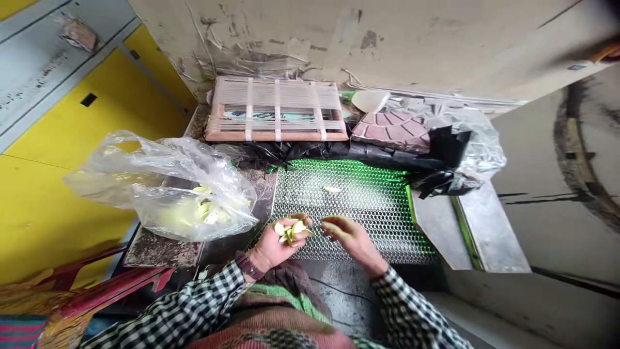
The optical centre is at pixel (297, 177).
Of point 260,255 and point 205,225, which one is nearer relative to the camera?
point 260,255

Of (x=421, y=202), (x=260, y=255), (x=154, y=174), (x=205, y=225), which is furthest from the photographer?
(x=421, y=202)

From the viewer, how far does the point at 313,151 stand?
351 millimetres

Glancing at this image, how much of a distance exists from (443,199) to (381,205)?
0.203 m

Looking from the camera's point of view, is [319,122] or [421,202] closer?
[319,122]

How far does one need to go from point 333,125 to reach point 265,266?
1.319 feet

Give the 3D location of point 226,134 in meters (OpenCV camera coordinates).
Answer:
(-0.141, -0.115, 0.304)

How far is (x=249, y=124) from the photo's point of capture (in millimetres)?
320

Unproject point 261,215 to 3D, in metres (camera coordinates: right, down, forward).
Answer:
(-0.097, 0.135, 0.416)

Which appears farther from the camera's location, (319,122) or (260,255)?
(319,122)

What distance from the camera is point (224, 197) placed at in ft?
1.049

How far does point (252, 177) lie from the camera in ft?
1.493

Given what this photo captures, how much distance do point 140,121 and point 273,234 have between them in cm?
131.7

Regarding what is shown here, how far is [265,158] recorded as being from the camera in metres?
0.373

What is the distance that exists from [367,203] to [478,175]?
28.6cm

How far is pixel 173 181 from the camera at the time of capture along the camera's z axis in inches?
16.11

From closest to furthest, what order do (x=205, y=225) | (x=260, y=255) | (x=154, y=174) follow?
(x=260, y=255) < (x=205, y=225) < (x=154, y=174)

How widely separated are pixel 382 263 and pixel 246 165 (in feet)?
1.343

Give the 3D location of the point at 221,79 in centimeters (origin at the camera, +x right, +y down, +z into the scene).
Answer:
(-17.5, -30.5, 35.6)

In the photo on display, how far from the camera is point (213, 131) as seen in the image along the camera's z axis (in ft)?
1.006

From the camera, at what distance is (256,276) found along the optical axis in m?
0.269

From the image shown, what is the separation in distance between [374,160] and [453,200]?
0.359m

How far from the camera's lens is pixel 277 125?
0.327 m
